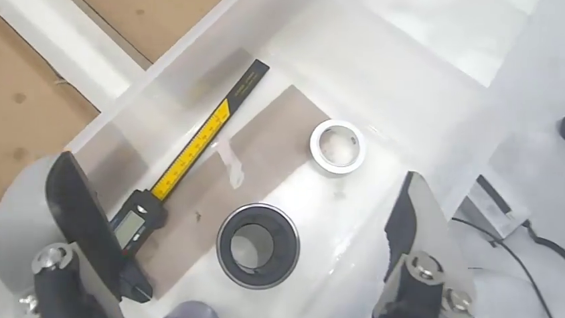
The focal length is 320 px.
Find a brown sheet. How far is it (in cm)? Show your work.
Position in the image: (261, 136)
Endpoints: (142, 266), (315, 104)
Apparent size = sqrt((315 - 142)^2 + (266 - 104)^2) = 237 px
Real size: about 20.7 cm
Depth = focal length * real size / apparent size = 320 * 20.7 / 237 = 27.9 cm
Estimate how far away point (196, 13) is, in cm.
33.1
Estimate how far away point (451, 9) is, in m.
0.337
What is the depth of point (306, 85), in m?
0.307
